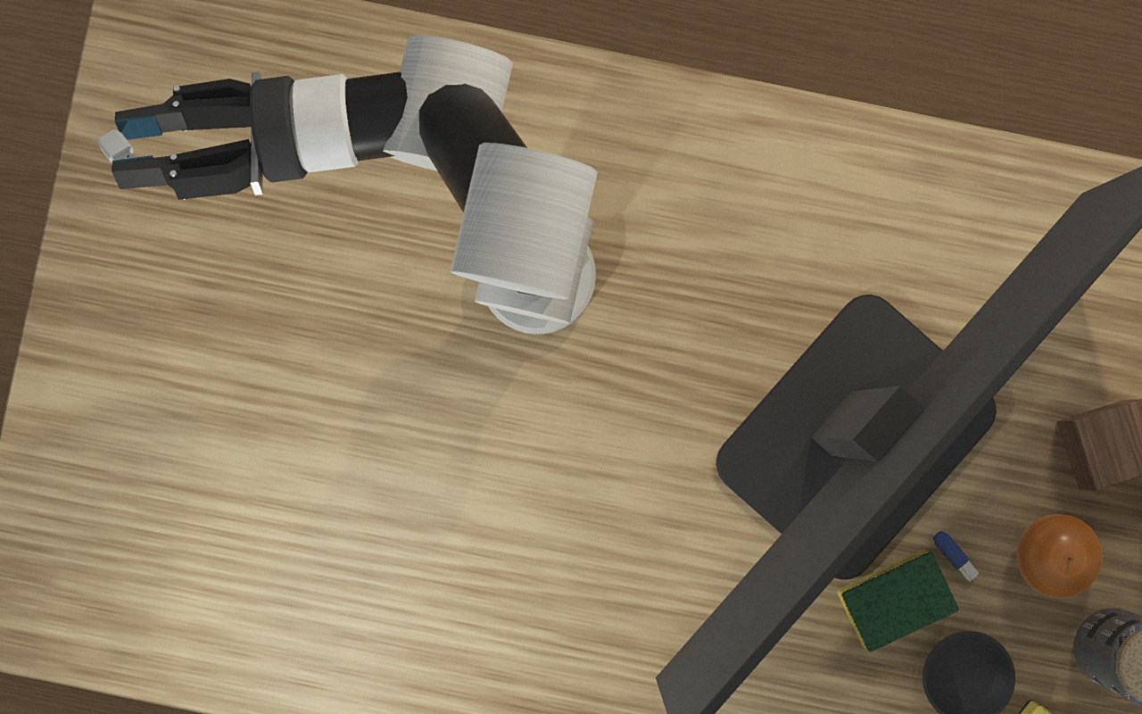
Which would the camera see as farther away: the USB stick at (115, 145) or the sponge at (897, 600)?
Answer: The sponge
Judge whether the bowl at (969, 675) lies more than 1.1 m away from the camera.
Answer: Yes
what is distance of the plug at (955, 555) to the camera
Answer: 1.80 m
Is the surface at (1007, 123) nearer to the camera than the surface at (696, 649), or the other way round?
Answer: The surface at (696, 649)
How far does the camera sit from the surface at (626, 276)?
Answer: 1.83 m
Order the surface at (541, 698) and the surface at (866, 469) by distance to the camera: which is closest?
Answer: The surface at (866, 469)
